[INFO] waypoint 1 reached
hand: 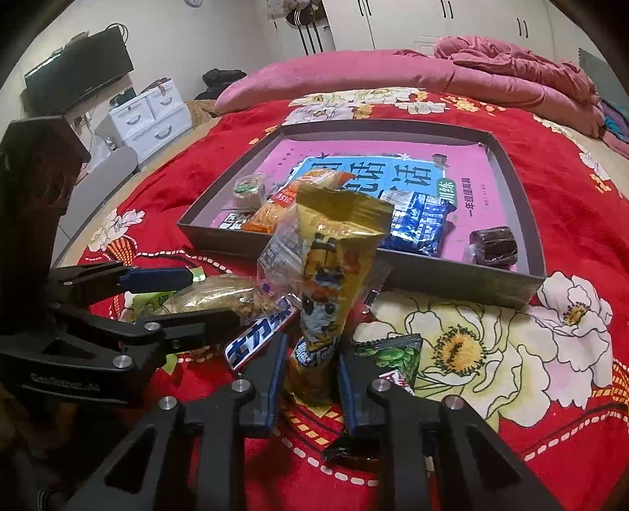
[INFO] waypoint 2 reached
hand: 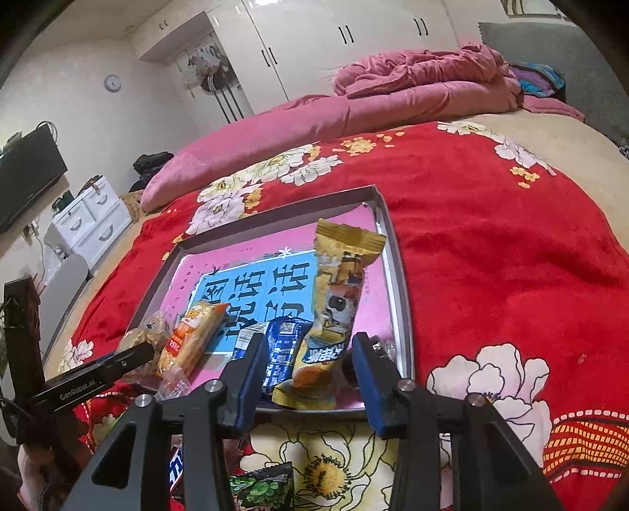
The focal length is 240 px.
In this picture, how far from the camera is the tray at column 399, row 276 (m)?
0.170 m.

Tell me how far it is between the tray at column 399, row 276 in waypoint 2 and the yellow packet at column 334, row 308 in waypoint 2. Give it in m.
0.070 m.

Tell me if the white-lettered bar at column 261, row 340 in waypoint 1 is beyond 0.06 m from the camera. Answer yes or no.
Yes.

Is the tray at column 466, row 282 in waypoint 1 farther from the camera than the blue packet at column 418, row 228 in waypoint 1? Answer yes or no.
No.

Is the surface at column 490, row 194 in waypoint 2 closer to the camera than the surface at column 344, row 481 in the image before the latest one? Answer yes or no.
No.

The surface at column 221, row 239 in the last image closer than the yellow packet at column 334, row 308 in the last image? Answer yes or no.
No.

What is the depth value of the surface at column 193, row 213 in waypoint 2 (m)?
0.474 m.

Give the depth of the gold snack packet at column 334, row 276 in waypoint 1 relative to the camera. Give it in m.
0.083 m.

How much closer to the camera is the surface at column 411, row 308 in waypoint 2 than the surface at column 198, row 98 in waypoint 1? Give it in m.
1.489 m.

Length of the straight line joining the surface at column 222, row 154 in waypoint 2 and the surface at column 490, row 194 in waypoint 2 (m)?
0.637 m.

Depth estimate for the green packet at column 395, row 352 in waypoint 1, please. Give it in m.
0.110 m.

